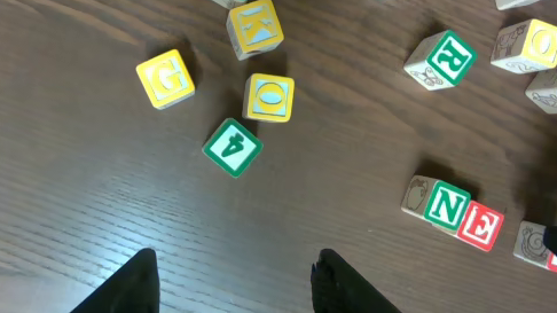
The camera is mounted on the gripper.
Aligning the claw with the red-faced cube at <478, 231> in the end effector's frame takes 0.179 m to the right and 0.105 m down.
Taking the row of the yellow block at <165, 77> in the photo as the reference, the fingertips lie below it.
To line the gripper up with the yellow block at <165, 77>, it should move 0.043 m to the left and 0.001 m up.
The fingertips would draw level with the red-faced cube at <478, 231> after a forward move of 0.141 m.
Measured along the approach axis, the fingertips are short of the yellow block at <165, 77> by 0.165 m.
